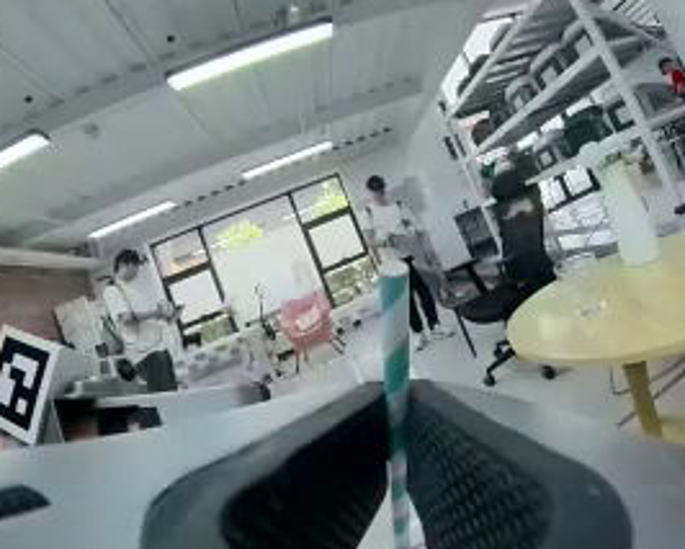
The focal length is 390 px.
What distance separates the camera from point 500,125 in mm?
2623

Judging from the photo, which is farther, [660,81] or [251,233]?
[251,233]

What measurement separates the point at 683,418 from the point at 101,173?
516.6 cm

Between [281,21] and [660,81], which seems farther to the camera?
[281,21]

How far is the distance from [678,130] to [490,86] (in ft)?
12.231

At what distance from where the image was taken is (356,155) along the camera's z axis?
490.5 centimetres

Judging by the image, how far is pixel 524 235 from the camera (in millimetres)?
2202

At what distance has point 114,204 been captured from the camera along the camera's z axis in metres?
4.457

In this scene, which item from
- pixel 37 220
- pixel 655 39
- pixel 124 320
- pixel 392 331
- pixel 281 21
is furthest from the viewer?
pixel 37 220

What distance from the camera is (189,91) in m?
3.166

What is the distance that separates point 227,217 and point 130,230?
4.374 feet

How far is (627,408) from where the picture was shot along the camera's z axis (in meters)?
1.332

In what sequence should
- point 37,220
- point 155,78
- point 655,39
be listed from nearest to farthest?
point 655,39, point 155,78, point 37,220

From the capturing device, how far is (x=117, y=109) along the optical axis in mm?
2709

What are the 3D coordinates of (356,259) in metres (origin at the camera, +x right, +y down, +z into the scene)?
(0.176, -0.191, 4.966)

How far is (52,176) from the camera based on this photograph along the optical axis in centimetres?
363.2

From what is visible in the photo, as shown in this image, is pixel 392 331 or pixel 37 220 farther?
pixel 37 220

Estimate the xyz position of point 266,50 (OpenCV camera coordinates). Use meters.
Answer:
(-0.563, -1.507, 2.377)

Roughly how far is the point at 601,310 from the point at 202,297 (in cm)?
487.1

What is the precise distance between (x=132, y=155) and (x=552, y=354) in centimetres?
449.5

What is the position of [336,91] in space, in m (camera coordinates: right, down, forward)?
(-0.115, -2.121, 4.211)

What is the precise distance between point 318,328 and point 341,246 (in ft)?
3.529

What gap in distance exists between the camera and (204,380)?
3057 millimetres
